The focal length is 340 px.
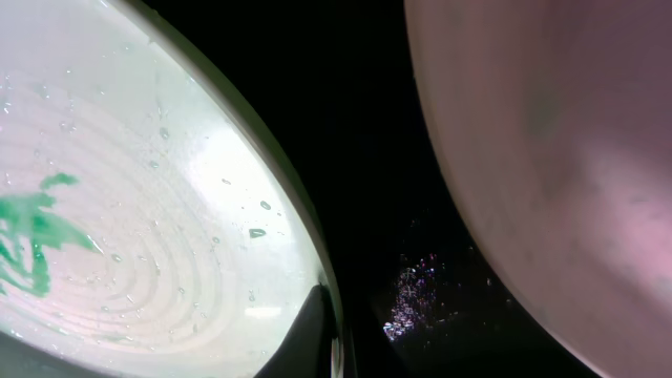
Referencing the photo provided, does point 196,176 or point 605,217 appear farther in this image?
point 196,176

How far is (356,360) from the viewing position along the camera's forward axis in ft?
0.193

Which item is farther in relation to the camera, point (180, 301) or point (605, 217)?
point (180, 301)

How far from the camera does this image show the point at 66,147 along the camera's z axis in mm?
101

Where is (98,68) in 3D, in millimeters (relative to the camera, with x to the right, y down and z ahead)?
(-61, -31, 87)

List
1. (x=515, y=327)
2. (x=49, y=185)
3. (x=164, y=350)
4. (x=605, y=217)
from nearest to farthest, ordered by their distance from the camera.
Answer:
(x=605, y=217), (x=515, y=327), (x=49, y=185), (x=164, y=350)

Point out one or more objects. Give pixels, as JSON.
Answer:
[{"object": "white plate", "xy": [546, 158]}]

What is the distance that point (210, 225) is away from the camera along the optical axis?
10.2cm

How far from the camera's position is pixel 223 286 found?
0.375ft

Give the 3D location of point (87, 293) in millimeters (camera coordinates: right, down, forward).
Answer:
(-98, 42, 134)

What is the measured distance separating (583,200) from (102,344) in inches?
7.32

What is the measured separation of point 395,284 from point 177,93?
0.248 ft

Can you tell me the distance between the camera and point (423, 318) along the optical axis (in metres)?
0.096

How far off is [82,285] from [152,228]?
53 mm

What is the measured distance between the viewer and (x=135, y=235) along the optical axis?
4.43 inches

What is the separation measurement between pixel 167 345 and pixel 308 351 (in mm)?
109

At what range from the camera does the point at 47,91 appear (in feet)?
0.308

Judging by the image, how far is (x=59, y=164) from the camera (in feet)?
0.345
